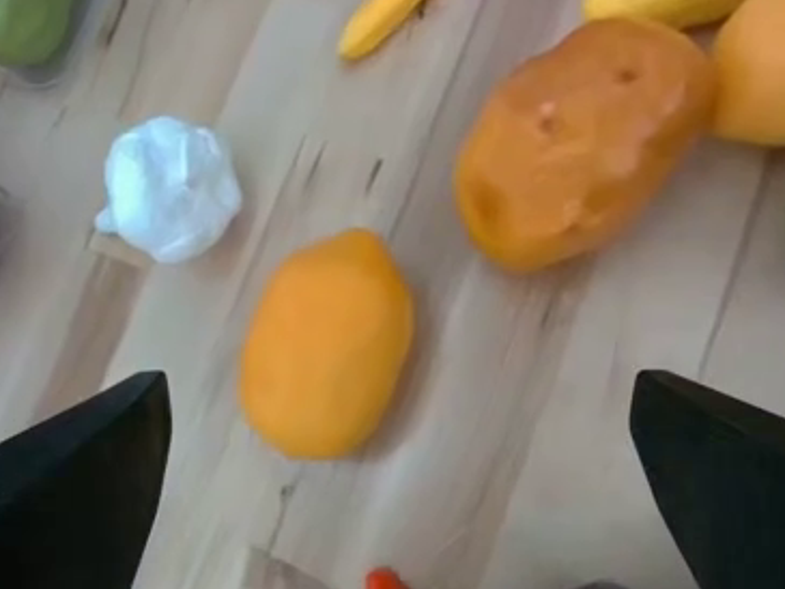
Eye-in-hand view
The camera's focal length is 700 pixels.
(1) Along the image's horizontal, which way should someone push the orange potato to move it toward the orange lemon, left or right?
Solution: Left.
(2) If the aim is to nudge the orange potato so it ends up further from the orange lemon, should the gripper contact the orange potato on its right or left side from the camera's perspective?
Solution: Left.
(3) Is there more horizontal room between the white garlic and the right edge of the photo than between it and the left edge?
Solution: Yes.
